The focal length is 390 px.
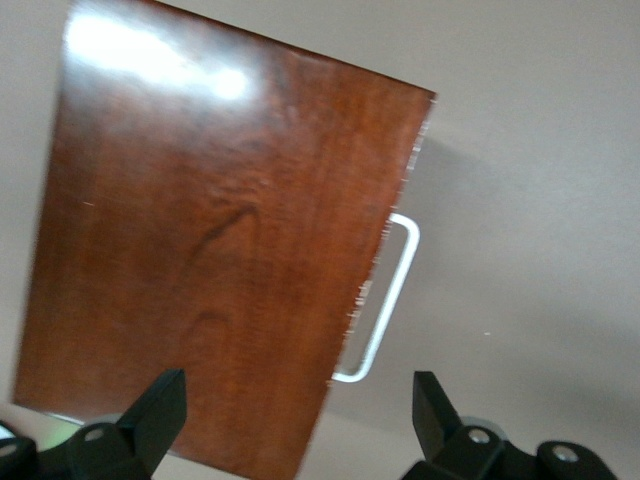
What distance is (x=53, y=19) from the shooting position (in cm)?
47.2

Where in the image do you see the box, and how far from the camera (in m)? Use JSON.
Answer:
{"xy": [210, 251], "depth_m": 0.293}

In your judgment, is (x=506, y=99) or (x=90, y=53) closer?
(x=90, y=53)

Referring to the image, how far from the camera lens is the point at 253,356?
1.013 feet

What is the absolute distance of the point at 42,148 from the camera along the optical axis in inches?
19.88

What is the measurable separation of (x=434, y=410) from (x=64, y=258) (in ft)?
0.99

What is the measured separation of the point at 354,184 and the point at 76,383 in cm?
28.5

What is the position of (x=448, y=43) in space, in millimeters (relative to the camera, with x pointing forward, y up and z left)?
(447, 234, -146)

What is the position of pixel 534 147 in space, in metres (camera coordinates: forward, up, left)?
(0.464, 0.117, -0.255)

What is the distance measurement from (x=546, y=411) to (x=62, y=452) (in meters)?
0.60

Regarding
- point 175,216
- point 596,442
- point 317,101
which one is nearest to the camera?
point 317,101

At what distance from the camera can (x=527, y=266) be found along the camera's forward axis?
0.49 m

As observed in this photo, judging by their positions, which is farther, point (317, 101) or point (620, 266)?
point (620, 266)

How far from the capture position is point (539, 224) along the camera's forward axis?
48.1 cm

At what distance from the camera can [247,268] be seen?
0.965 feet

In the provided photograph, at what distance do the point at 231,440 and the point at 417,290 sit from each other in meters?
0.29

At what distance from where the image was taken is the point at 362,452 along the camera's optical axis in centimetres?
55.8

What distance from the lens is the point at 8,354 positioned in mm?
574
